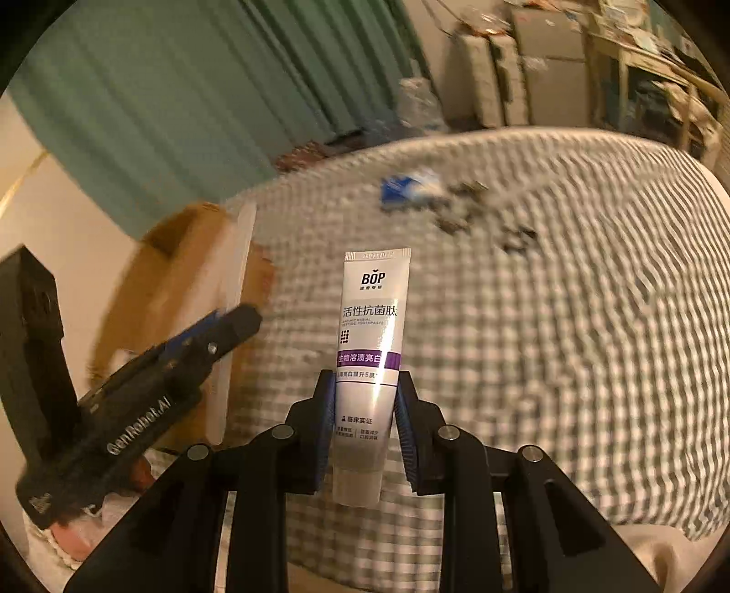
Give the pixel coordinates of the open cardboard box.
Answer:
(183, 237)

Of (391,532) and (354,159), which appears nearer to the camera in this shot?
(391,532)

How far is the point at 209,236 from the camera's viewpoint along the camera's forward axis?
0.892ft

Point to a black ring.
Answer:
[518,237]

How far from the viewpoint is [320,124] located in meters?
1.730

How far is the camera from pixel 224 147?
1.013 m

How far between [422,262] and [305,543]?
1.059 ft

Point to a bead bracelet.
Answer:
(456, 215)

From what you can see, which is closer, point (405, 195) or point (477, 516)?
point (477, 516)

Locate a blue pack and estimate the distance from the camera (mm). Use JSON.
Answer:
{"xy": [406, 187], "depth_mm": 343}

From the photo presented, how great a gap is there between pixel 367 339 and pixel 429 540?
191 mm

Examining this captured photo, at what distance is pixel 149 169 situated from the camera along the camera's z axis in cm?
70.6

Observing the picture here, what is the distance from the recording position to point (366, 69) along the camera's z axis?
1.378m

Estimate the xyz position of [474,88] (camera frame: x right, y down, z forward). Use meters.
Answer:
(0.558, -1.158, 1.076)

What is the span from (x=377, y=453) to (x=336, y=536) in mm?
175

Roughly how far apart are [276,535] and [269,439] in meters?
0.034

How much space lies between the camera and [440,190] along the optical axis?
1.094ft

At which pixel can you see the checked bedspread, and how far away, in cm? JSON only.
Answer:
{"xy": [570, 319], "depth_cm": 21.1}

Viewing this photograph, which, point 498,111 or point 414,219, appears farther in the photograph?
point 498,111

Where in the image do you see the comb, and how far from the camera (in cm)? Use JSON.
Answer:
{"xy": [240, 256], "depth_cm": 21.7}

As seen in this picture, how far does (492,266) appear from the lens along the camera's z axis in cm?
26.8

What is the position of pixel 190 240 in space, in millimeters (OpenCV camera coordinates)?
(-191, -70, 249)

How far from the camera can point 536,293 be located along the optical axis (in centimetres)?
23.7
